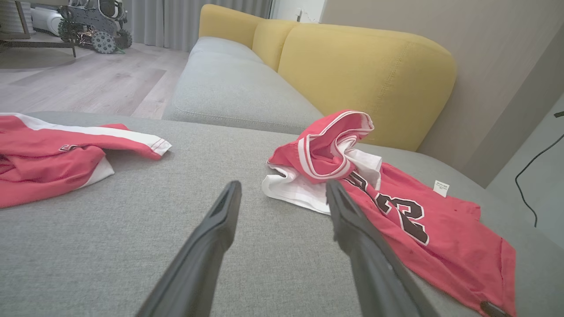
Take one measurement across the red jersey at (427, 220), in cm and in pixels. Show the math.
Actual size ≈ 33.3 cm
Endpoints: (305, 130), (514, 285)
Apparent size = √((514 - 305)² + (285 - 130)²) = 260 px
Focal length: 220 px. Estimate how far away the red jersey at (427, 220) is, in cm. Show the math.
Depth = focal length × actual size / apparent size = 220 × 33.3 / 260 = 28.2 cm
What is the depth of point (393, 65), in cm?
63.4
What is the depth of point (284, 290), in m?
0.200
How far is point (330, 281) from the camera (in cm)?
21.8
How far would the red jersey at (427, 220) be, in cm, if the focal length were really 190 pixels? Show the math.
Depth = focal length × actual size / apparent size = 190 × 33.3 / 260 = 24.3 cm
